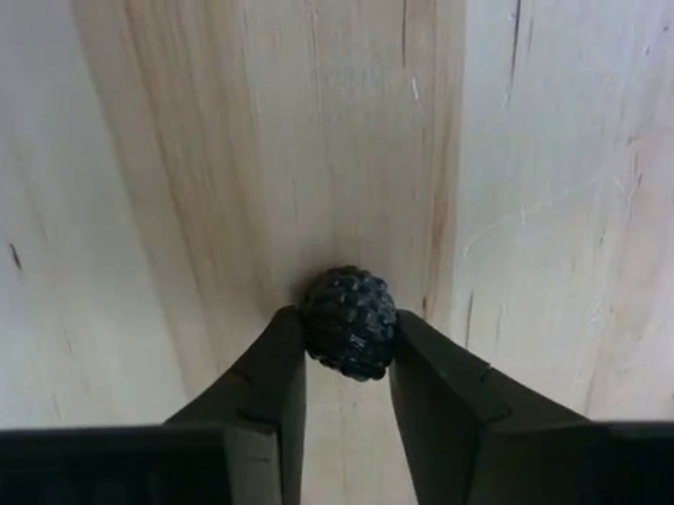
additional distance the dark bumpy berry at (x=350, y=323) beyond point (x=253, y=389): 2.6 cm.
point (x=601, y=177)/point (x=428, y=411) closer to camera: Point (x=428, y=411).
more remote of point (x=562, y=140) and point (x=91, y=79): Point (x=562, y=140).
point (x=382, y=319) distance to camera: 9.7 cm.
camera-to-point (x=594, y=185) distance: 11.0 cm.
